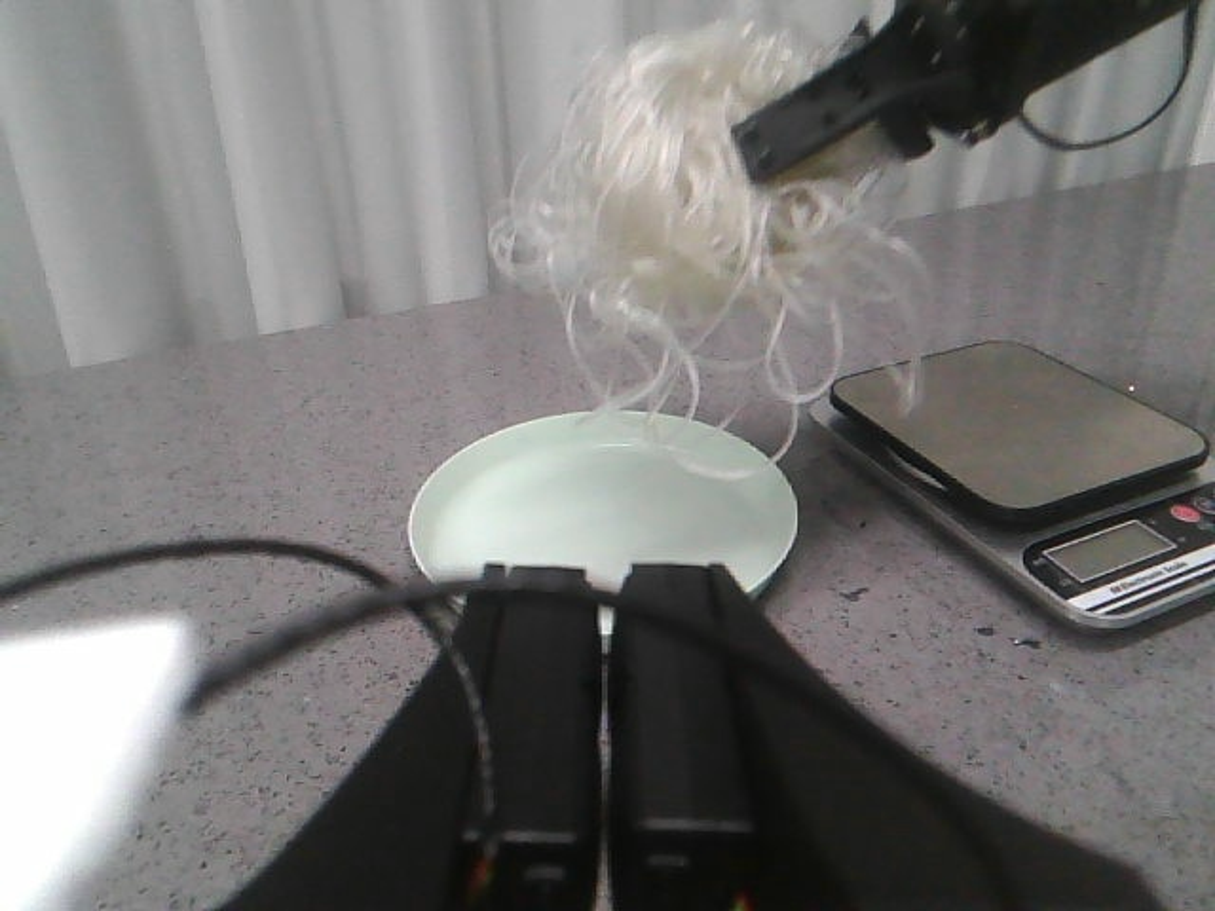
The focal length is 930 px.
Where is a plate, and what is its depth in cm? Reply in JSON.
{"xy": [593, 492], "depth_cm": 48.5}
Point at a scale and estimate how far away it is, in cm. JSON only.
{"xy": [1077, 488], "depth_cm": 41.5}
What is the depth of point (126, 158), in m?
0.644
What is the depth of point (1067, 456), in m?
0.437
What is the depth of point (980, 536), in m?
0.411
